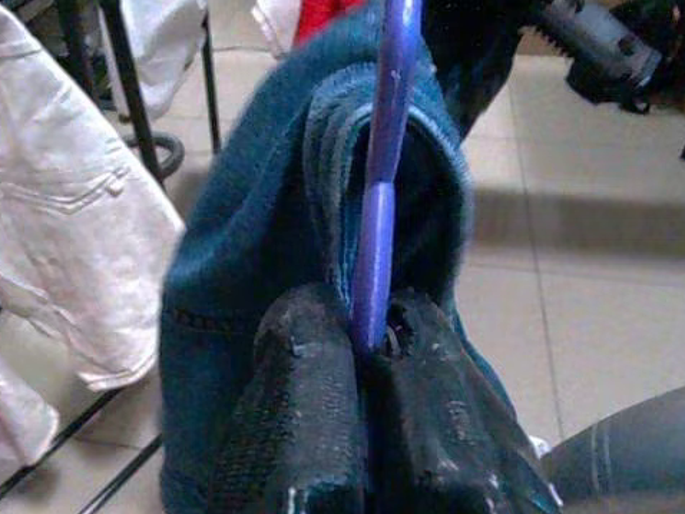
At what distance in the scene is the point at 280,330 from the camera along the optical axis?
0.243 ft

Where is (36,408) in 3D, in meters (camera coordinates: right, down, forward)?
(-0.334, 0.166, 0.614)

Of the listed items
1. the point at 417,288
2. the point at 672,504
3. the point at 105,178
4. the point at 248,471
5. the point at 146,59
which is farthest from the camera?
the point at 146,59

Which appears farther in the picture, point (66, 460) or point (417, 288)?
point (66, 460)

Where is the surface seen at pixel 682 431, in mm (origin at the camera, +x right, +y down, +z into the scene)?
(216, 111, 384)

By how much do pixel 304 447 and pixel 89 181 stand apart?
0.546 m

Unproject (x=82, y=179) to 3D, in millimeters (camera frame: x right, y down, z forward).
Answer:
(-246, -73, 537)

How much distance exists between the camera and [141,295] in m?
0.614

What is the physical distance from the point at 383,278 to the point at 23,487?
1.033 m

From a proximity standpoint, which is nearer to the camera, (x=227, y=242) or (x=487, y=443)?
(x=487, y=443)

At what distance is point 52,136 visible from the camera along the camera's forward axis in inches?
20.16

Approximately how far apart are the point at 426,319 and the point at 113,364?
24.36 inches

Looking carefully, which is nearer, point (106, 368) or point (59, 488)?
point (106, 368)

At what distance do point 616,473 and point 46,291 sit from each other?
53.7 cm

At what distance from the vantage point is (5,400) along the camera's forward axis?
1.885 ft

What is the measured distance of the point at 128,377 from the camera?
25.10 inches

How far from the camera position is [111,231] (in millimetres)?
571

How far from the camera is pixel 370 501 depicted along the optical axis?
0.065 m

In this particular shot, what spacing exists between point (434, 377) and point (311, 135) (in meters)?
0.045

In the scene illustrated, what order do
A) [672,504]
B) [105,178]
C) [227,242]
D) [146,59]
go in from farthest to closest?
[146,59] → [105,178] → [672,504] → [227,242]

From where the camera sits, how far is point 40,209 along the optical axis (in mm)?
536

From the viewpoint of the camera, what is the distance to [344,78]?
0.333 feet

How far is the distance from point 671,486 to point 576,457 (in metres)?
0.072
